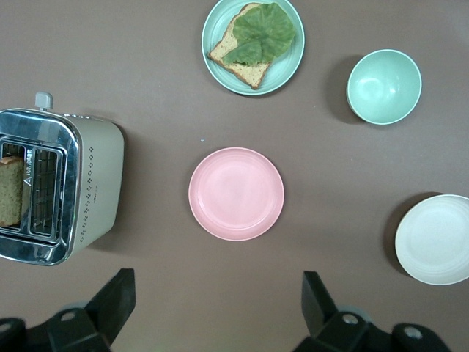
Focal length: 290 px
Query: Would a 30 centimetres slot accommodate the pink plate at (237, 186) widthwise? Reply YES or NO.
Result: YES
